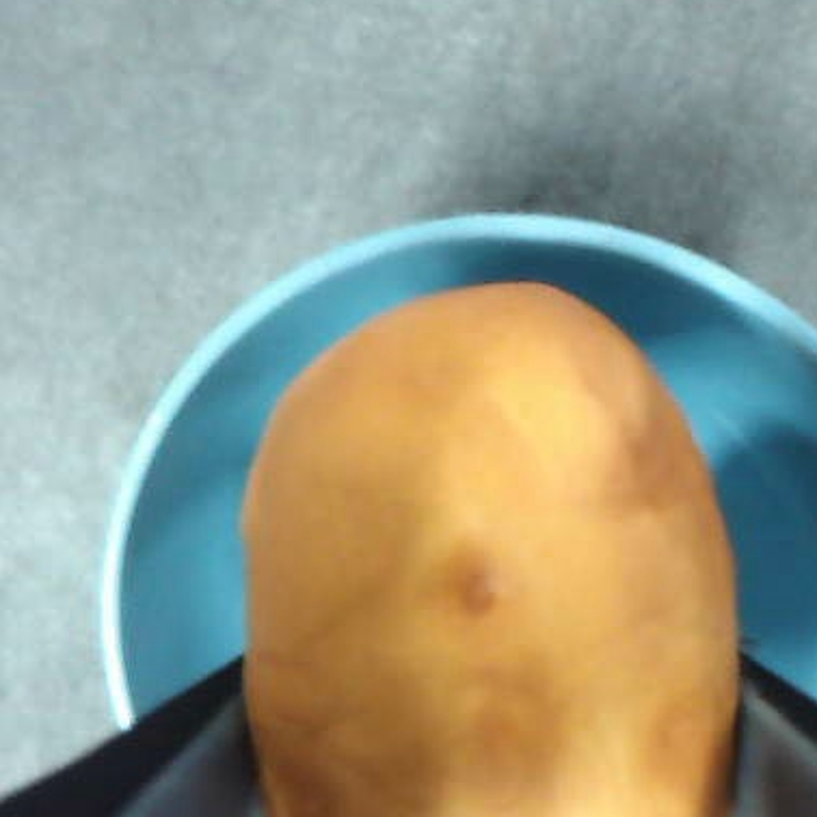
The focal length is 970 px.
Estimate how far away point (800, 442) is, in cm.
14.7
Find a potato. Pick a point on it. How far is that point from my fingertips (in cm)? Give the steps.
Where the fingertips would meet: pixel (500, 673), depth: about 13.4 cm
Potato: pixel (491, 681), depth: about 9.2 cm
Forward = object depth - fingertip depth = 9.2 - 13.4 = -4.2 cm
Right of the fingertips: about -0.1 cm
Down from the fingertips: about -0.7 cm
Total distance = sqrt(forward^2 + right^2 + down^2) = sqrt((-4.2)^2 + (-0.1)^2 + (-0.7)^2) = 4.3 cm
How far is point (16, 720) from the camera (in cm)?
22.4
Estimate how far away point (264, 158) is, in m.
0.19
